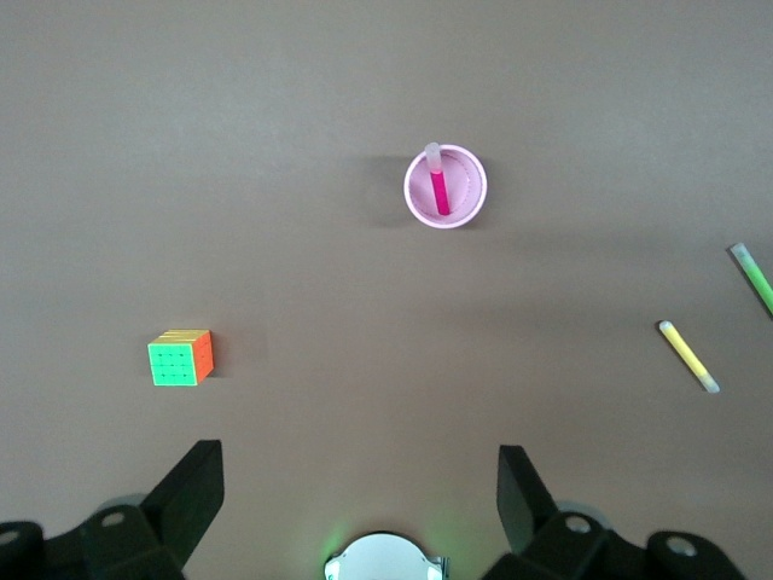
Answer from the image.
Question: Does the hand have to go higher or lower in its camera image to point at the pink marker?
Answer: Up

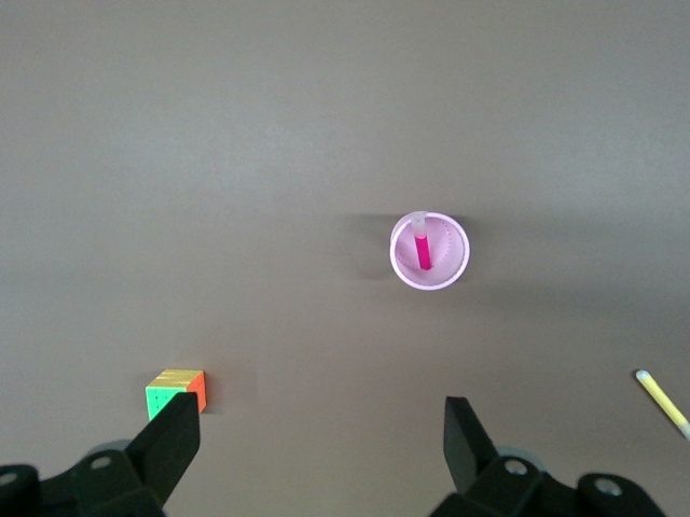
Question: Does the hand have to go higher or lower in its camera image to point at the pink marker?
Answer: Up

